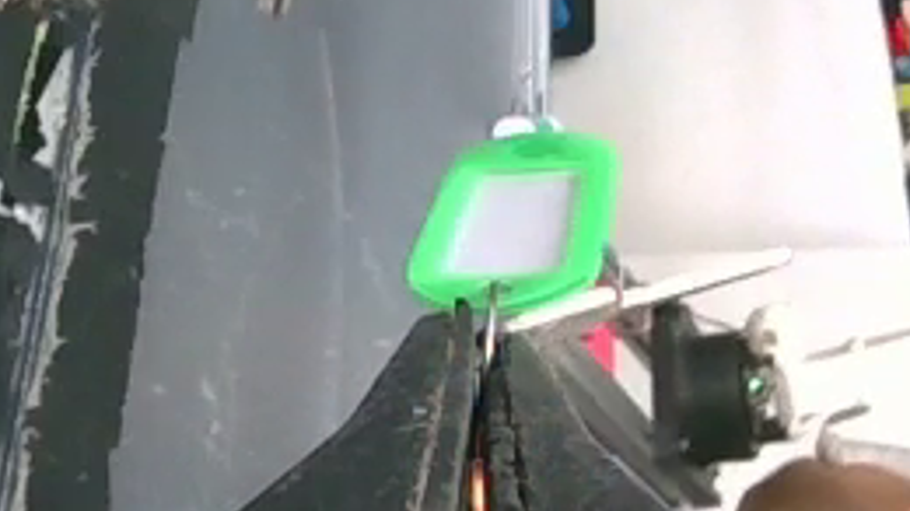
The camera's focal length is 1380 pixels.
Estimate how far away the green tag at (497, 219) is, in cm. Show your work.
Physical size ≈ 2.0 cm
Opposite edges: (431, 213), (608, 230)
Size in the image = sqrt((608 - 431)^2 + (230 - 213)^2) = 178 px
Depth = focal length * physical size / size in the image = 1380 * 2.0 / 178 = 15.5 cm
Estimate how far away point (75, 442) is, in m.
0.466
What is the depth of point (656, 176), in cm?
247.0
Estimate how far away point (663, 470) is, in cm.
107.1
